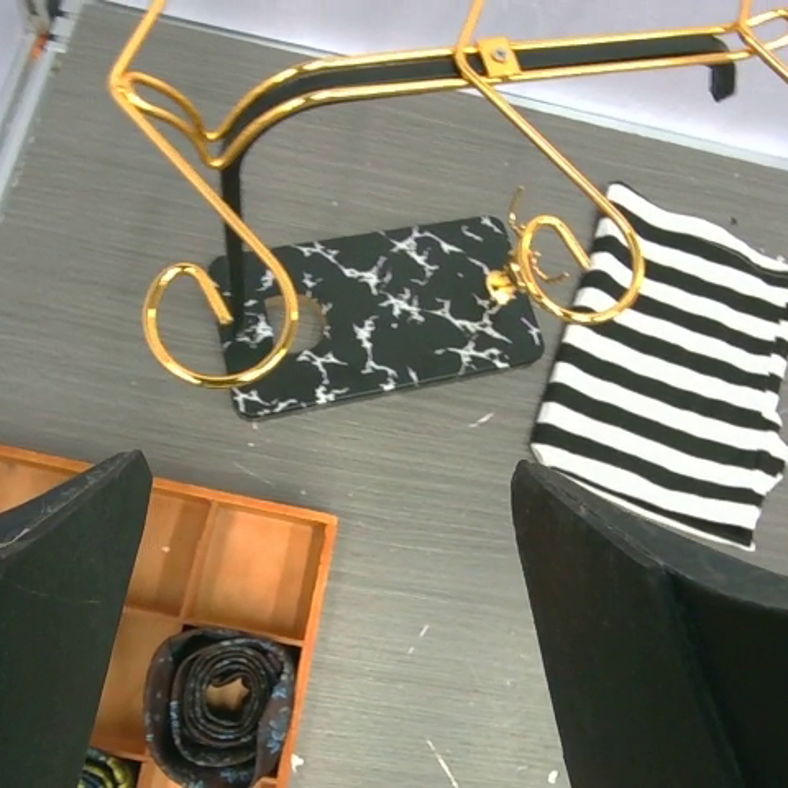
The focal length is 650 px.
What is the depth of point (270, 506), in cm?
44.7
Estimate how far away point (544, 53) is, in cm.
29.1
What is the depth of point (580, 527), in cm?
10.8
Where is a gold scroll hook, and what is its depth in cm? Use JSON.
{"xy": [744, 36], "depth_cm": 30.7}
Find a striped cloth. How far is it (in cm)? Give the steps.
Position in the image: (660, 401)
Endpoints: (565, 330), (777, 397)
Span in the image = √((777 − 565)² + (397 − 330)²) = 222 px
Physical span ≈ 20.4 cm
Distance = focal length × physical span ÷ span in the image = 650 × 20.4 ÷ 222 = 59.7 cm
